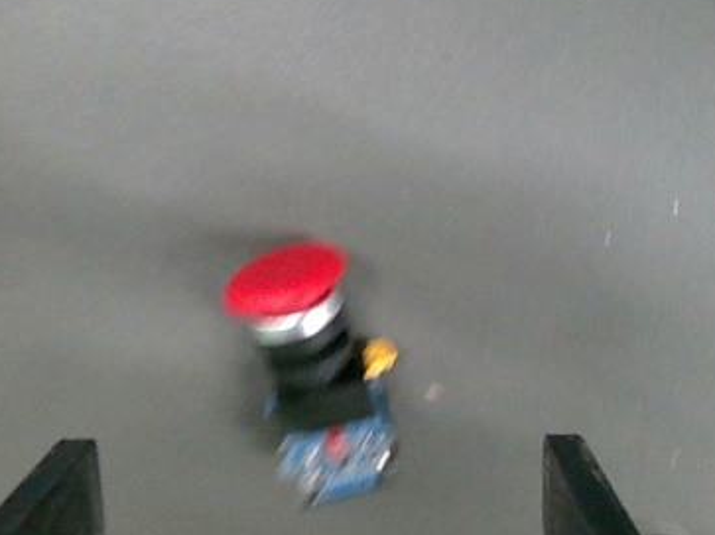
Along the gripper's pointing direction, the red button at [310, 368] lies ahead of the fingertips by 6.9cm.
I need to move sideways to line up with the red button at [310, 368], and the move is 0.9cm to the left.
In the wrist camera image, the vertical offset of the red button at [310, 368] from the gripper's pointing line is 0.4cm up.
